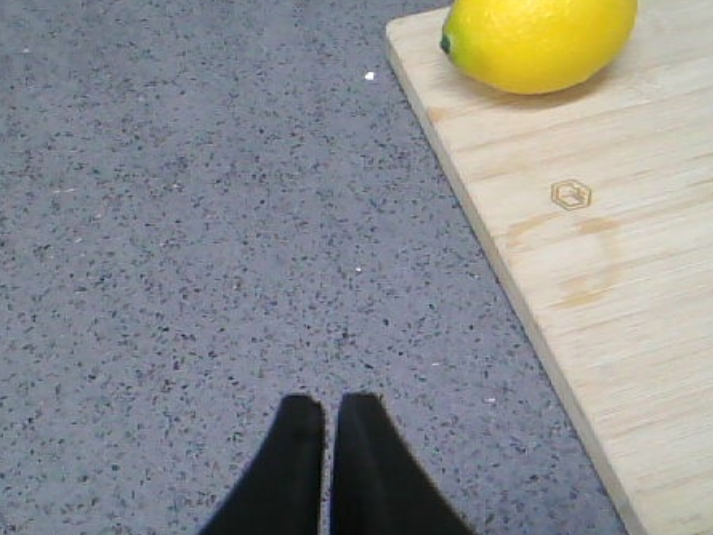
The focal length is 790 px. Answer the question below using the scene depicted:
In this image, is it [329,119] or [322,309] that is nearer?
[322,309]

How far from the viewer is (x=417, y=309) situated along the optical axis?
32.5cm

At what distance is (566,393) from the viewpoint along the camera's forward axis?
11.43 inches

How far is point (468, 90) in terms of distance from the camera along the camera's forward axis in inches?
14.61

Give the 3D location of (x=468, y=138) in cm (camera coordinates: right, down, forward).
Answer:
(5.0, -5.8, 35.4)

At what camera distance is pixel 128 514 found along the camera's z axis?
28.0 cm

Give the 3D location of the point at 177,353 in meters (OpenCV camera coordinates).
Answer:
(-0.072, 0.034, 0.315)

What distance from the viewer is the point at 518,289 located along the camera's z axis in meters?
0.309

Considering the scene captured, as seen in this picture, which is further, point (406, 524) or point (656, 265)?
point (656, 265)

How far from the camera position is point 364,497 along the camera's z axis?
3.41 inches

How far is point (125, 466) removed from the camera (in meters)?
0.289

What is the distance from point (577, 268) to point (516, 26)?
103 millimetres

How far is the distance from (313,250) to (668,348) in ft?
0.477

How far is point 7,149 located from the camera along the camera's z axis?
15.06 inches

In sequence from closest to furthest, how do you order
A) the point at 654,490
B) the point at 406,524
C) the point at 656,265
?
the point at 406,524
the point at 654,490
the point at 656,265

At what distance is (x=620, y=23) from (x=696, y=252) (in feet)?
0.334

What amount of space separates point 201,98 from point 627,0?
0.207m

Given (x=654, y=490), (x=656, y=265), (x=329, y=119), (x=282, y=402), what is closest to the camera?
(x=282, y=402)

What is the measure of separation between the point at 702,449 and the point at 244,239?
195mm

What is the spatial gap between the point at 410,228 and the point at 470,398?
0.272 ft

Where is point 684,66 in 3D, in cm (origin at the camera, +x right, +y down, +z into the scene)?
(15.6, -9.6, 38.0)

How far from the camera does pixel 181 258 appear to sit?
0.342 metres
